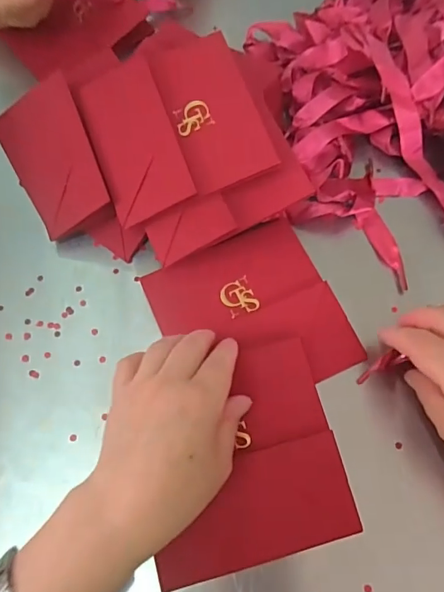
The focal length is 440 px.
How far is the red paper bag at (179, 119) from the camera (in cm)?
37.3
